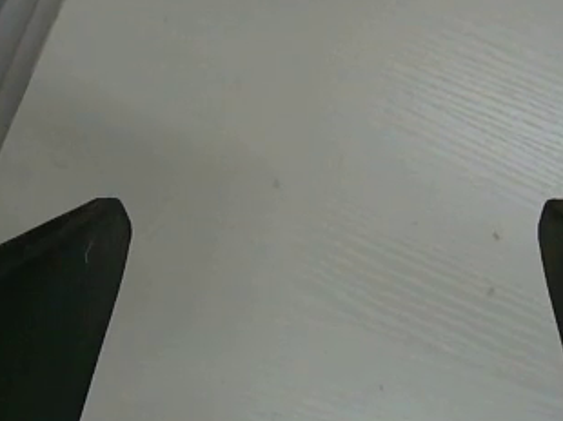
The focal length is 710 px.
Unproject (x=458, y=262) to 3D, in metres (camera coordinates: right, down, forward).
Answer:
(0.076, 0.022, 0.301)

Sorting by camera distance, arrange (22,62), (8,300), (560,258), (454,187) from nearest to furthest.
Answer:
(8,300) → (560,258) → (22,62) → (454,187)

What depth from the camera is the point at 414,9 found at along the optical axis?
0.922 ft

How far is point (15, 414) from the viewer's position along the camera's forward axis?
0.112m

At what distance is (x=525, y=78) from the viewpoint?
290mm

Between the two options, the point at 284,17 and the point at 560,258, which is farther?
the point at 284,17

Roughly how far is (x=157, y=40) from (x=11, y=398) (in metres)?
0.188

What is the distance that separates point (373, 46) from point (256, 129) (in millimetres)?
58

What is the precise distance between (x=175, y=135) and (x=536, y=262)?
164 millimetres

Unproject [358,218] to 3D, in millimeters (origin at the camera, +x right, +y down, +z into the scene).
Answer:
(32, 3, 294)

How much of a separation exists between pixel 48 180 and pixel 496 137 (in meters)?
0.182

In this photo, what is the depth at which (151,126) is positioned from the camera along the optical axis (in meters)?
0.280

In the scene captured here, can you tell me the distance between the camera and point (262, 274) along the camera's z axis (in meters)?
0.294

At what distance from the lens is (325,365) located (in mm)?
303

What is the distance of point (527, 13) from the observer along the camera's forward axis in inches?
11.25

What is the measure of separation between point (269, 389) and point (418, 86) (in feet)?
0.458

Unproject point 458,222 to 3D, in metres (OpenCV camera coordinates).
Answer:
(0.076, 0.005, 0.298)

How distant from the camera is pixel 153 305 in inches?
11.50

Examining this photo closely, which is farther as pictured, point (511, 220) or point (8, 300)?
point (511, 220)

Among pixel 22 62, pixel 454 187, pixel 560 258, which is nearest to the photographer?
pixel 560 258

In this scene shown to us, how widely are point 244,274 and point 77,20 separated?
0.388 ft

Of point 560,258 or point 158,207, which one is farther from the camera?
point 158,207

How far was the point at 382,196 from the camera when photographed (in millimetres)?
293
